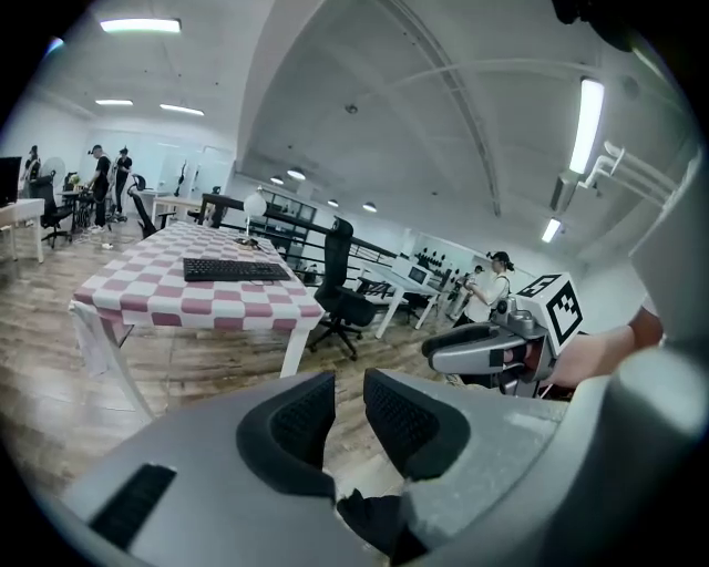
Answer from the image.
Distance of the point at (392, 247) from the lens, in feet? Depth: 23.5 feet.
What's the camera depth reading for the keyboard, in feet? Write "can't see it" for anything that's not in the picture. The camera is 1.9 feet from the keyboard.
